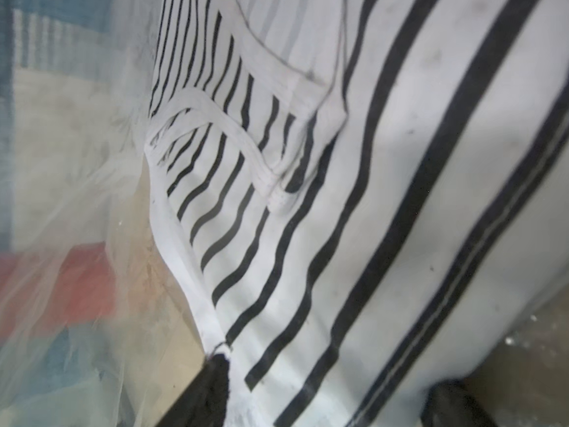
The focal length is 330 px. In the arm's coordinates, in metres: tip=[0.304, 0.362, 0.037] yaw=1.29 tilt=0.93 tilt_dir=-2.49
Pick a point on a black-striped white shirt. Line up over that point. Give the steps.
Black-striped white shirt: pixel (440, 71)
Where the gripper would land: (341, 364)
Offset right in the image ≈ 0.034 m
Offset up in the image ≈ 0.073 m
Image right, in the arm's axes = (cos(yaw), sin(yaw)) = (cos(1.29), sin(1.29)) = (0.277, 0.961)
Image up, in the arm's axes = (-sin(yaw), cos(yaw)) = (-0.961, 0.277)
Move = offset right × image right + offset up × image up = 0.034 × (0.277, 0.961) + 0.073 × (-0.961, 0.277) = (-0.061, 0.053) m
New position = tip + move = (0.304, 0.362) + (-0.061, 0.053) = (0.243, 0.415) m
Distance to move = √((-0.061)² + 0.053²) = 0.081 m
Already lined up (within 0.02 m)? 0.081 ≥ 0.02, so no
